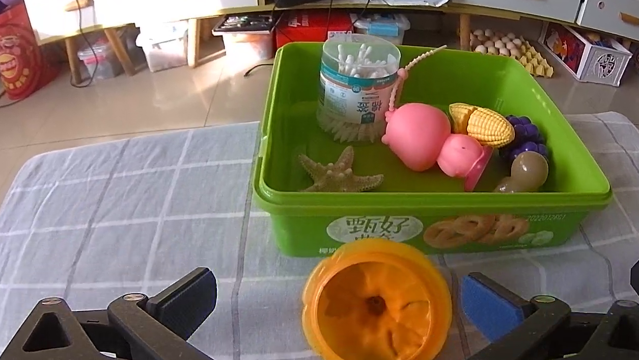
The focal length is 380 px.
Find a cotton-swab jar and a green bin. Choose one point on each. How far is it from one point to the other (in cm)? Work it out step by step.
Cotton-swab jar: pixel (360, 65), depth: about 28.9 cm
Green bin: pixel (422, 209), depth: about 21.4 cm
Difference across the image: about 11.3 cm
Depth difference = 28.9 - 21.4 = 7.5 cm
Distance = sqrt(difference across the image^2 + depth difference^2) = sqrt(11.3^2 + 7.5^2) = 13.6 cm
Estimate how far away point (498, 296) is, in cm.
11.3
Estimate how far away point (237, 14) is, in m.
1.043
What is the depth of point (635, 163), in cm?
35.6
